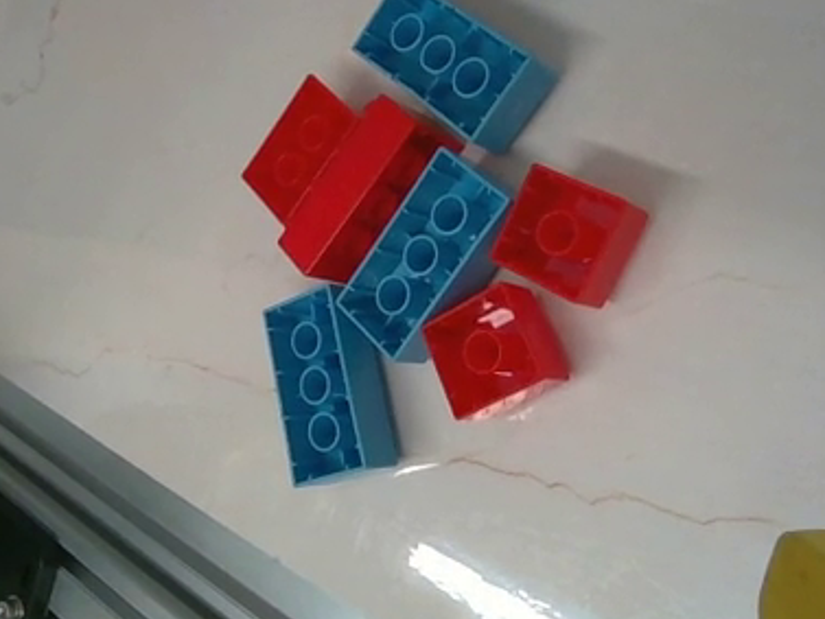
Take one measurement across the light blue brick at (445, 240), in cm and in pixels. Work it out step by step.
Physical span ≈ 6.4 cm
Edge pixels: (374, 344), (487, 180)
Apparent span = √((487 − 374)² + (344 − 180)²) = 199 px
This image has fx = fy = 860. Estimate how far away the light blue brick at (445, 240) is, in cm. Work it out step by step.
Depth = focal length × physical span ÷ apparent span = 860 × 6.4 ÷ 199 = 27.7 cm
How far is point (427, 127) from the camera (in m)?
0.28
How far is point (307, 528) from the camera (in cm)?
31.4
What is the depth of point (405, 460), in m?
0.29
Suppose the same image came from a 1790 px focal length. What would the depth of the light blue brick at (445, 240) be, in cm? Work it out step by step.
Depth = focal length × physical span ÷ apparent span = 1790 × 6.4 ÷ 199 = 57.6 cm
